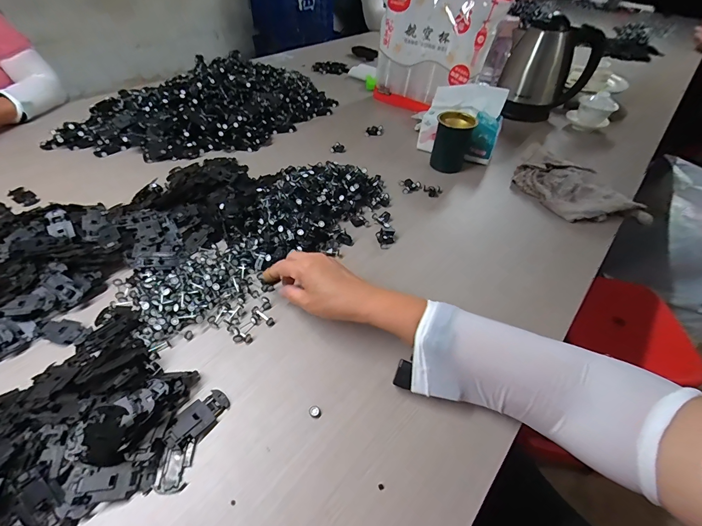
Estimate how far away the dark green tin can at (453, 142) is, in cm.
69.0
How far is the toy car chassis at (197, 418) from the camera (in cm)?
34.3
